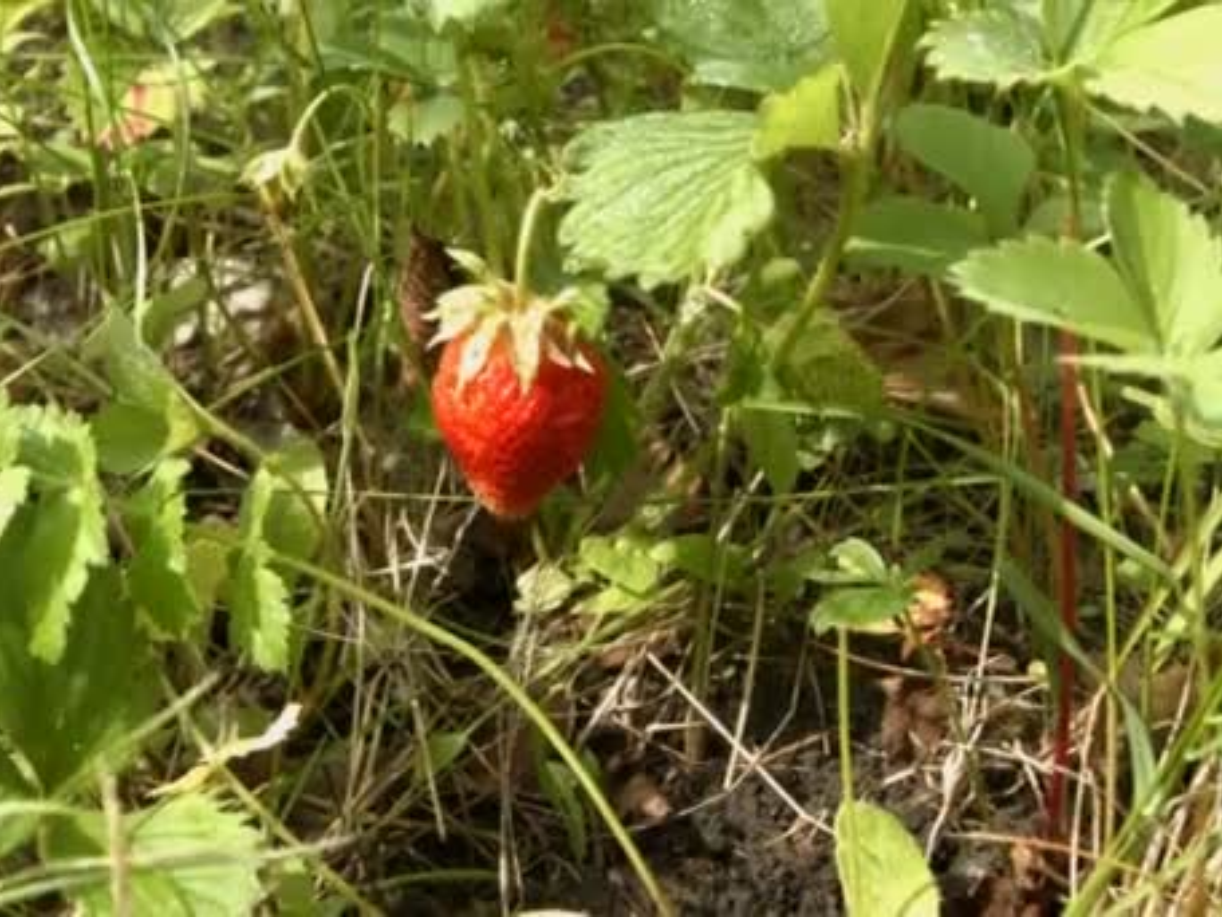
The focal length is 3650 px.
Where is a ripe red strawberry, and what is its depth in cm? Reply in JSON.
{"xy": [515, 395], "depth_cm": 34.5}
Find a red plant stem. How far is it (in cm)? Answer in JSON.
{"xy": [1062, 585], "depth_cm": 35.3}
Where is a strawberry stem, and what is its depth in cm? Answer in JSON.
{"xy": [526, 248], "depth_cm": 34.0}
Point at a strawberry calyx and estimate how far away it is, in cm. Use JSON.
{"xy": [507, 325], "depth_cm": 34.7}
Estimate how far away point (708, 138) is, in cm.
34.2
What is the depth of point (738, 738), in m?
0.379
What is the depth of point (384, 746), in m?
0.383
